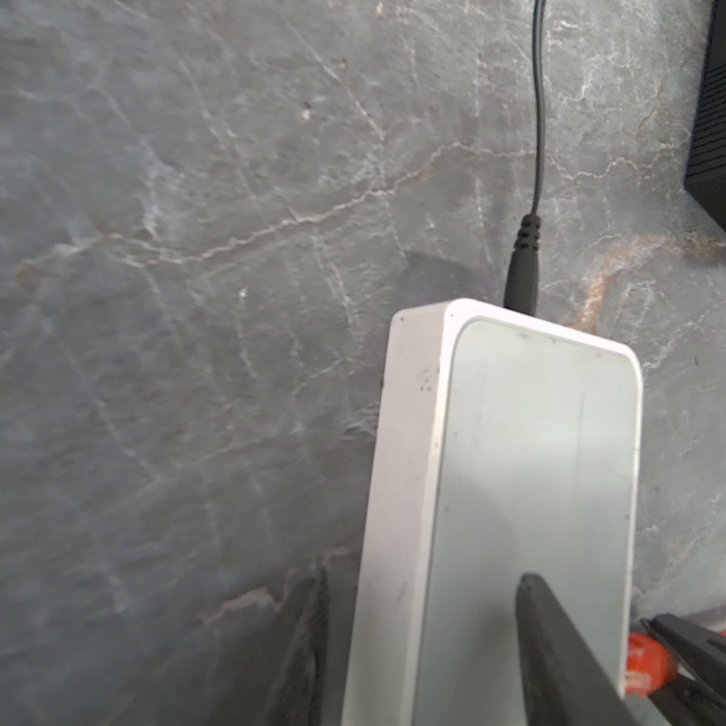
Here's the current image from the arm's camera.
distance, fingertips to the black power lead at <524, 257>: 8.1cm
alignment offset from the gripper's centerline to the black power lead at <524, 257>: right 3.0cm and up 5.2cm
